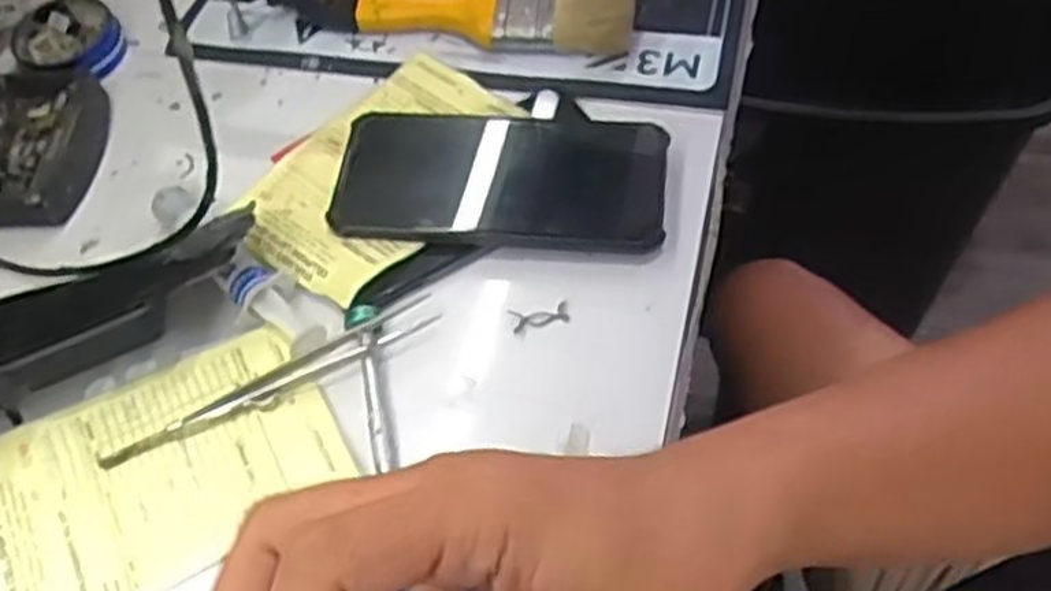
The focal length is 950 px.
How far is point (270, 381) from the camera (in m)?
0.427
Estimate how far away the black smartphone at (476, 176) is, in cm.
48.7
